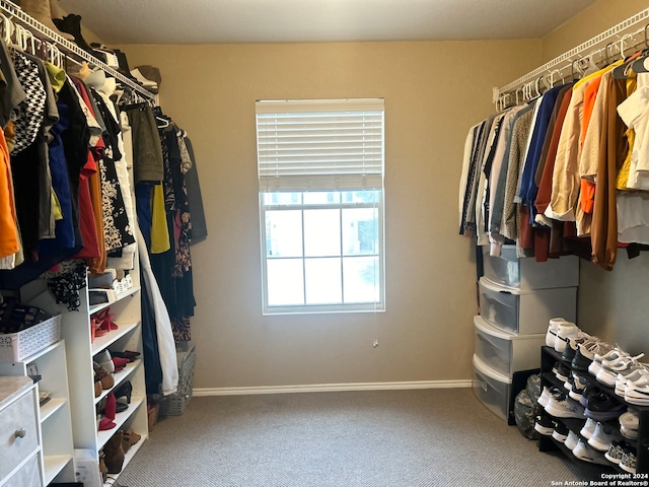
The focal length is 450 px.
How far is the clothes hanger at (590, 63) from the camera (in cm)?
189.8
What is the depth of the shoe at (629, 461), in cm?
169.2
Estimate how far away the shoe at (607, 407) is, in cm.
182.4
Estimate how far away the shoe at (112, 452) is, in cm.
212.1
